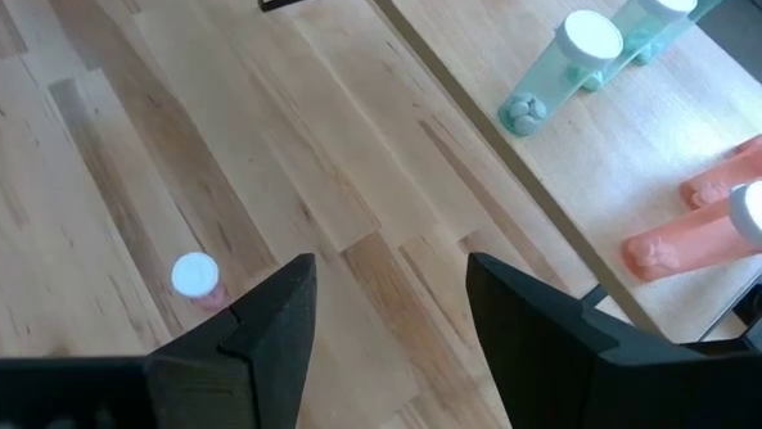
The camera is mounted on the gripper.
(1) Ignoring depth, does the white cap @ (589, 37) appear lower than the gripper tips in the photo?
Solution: No
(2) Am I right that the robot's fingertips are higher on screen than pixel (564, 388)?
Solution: Yes
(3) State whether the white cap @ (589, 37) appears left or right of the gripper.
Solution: Right
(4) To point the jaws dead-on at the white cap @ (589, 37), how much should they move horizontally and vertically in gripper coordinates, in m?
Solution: 0.082 m to the right, then 0.058 m up
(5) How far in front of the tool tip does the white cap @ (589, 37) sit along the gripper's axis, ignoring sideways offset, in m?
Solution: 0.083 m
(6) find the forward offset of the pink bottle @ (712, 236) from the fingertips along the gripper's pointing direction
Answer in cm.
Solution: 5.1 cm
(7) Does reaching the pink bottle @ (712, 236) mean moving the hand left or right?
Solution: Right
